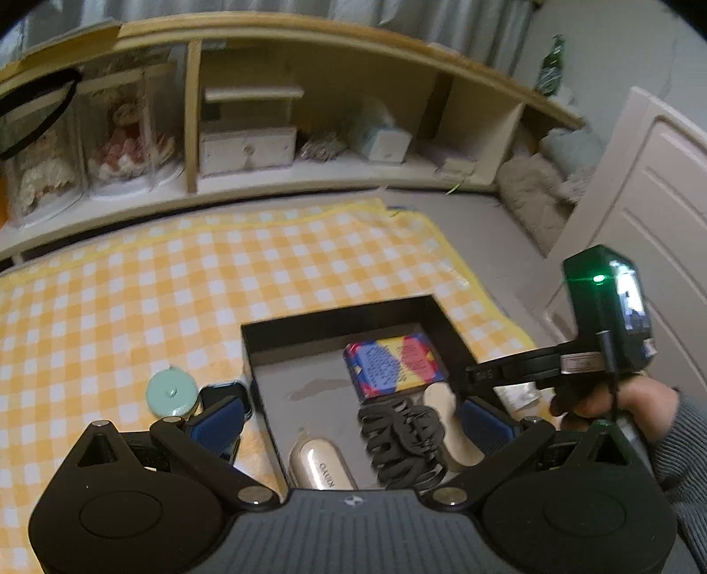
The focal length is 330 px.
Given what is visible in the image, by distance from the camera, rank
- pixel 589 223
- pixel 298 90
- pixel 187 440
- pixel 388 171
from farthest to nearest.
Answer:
pixel 388 171 → pixel 298 90 → pixel 589 223 → pixel 187 440

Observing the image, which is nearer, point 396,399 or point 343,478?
point 343,478

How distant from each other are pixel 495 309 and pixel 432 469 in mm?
266

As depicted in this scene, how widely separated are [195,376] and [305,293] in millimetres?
157

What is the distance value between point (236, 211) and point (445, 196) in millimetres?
450

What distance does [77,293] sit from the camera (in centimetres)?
28.1

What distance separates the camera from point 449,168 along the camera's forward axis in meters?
0.70

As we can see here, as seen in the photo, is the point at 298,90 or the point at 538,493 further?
the point at 298,90

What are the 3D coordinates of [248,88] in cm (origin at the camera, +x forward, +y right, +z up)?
(40.1, -16.2, 36.4)

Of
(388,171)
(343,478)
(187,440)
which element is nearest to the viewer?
(187,440)

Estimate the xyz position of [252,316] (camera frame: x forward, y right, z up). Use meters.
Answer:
(0.338, -0.105, 0.005)

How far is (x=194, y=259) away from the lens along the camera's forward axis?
351 mm

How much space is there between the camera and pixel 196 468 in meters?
0.07

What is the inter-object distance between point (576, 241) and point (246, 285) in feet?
1.53

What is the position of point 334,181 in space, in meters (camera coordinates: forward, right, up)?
(0.556, -0.031, 0.251)

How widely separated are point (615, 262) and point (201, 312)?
358 millimetres

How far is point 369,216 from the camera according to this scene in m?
0.48

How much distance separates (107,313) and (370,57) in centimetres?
74.8

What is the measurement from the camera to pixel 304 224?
1.460 feet

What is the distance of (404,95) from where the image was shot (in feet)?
2.32

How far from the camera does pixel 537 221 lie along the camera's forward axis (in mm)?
618

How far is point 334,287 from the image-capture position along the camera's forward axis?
394 mm

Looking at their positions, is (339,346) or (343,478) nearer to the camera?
(343,478)
